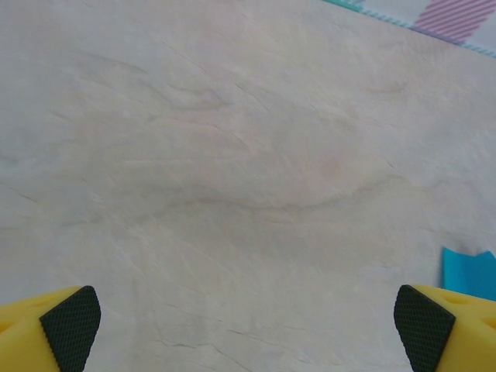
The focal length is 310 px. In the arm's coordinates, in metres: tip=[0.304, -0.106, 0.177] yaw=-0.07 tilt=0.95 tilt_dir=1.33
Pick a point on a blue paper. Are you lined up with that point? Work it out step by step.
Blue paper: at (467, 274)
Spot straight below the gripper: (198, 326)
Gap right in the image ≈ 0.255 m
Gap up in the image ≈ 0.045 m
Image right, in the arm's axes = (cos(yaw), sin(yaw)) = (cos(-0.07), sin(-0.07)) = (0.998, -0.070)
Image up, in the arm's axes = (-sin(yaw), cos(yaw)) = (0.070, 0.998)
Move = gap right · image right + gap up · image up = 0.255 · (0.998, -0.070) + 0.045 · (0.070, 0.998) = (0.258, 0.027) m
Target = tip + move = (0.304, -0.106) + (0.258, 0.027) = (0.562, -0.079) m
Distance to move = √(0.258² + 0.027²) = 0.259 m
Lined up (within 0.02 m)? 0.259 ≥ 0.02, so no
